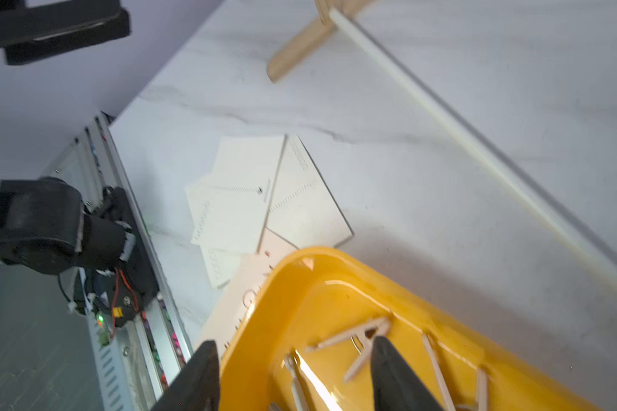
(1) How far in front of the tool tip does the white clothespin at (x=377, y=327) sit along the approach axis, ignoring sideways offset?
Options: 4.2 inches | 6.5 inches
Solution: 4.2 inches
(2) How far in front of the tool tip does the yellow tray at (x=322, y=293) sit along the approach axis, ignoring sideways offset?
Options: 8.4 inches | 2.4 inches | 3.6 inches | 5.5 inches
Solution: 5.5 inches
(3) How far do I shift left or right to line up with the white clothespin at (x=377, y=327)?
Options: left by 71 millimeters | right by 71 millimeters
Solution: right by 71 millimeters
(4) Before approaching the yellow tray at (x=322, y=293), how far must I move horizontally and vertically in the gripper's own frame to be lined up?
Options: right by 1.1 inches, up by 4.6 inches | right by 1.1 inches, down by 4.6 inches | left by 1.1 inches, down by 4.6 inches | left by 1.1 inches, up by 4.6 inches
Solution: right by 1.1 inches, down by 4.6 inches
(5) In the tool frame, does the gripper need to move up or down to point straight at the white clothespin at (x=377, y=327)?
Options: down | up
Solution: down
